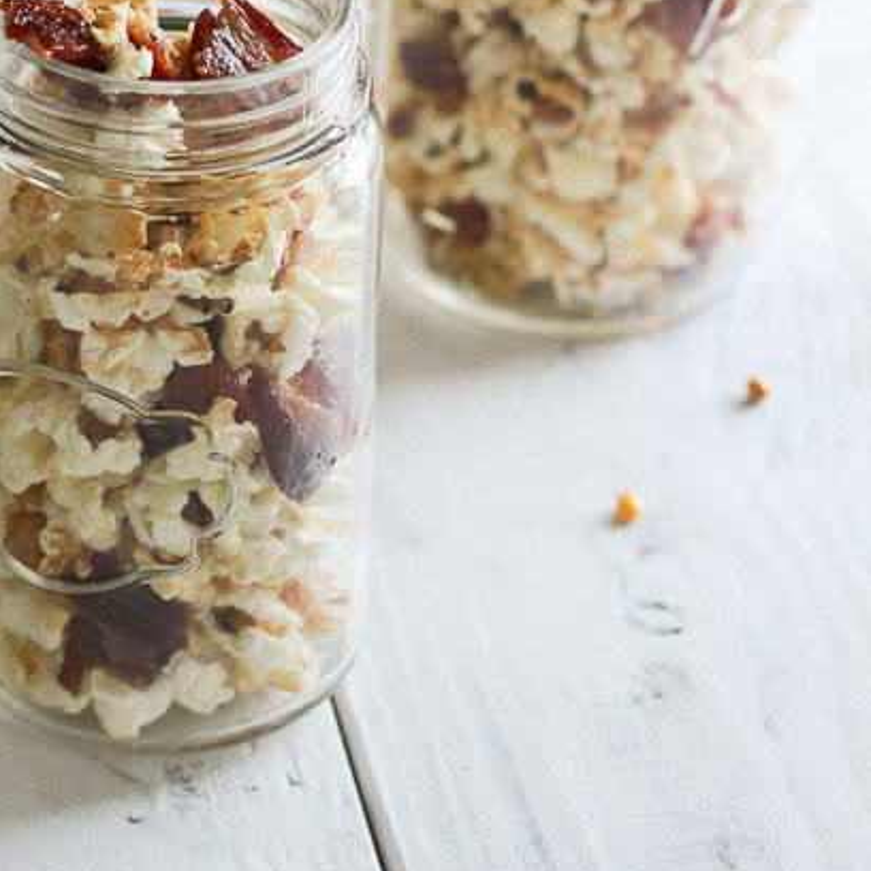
How far away does the jar rim at (191, 109) sit from the point where this was shot? Measure in centimetres. Roughly is fine.

The jar rim at (191, 109) sits about 67 cm away.

How far apart, point to point, are the jar rim at (191, 109) and the bacon piece at (304, 419)? Measure in centimetres. Roughly is fine.

About 6 cm, straight-line.

How far back from the lens is the bacon piece at (304, 419)? Measure in centimetres. Roughly is fine.

69 cm, roughly.

